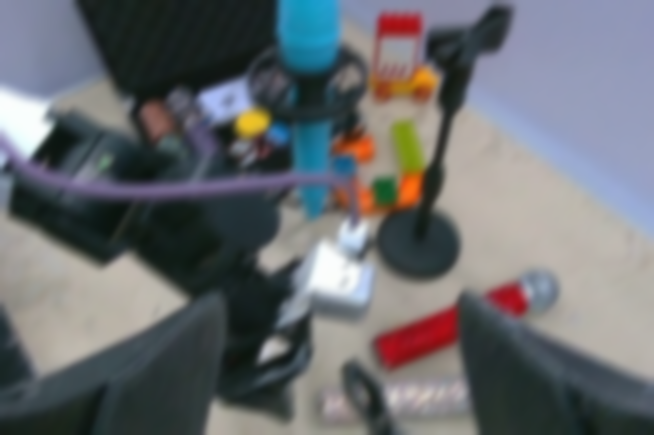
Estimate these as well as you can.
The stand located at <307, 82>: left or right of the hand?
left
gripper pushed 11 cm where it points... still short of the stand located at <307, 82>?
yes
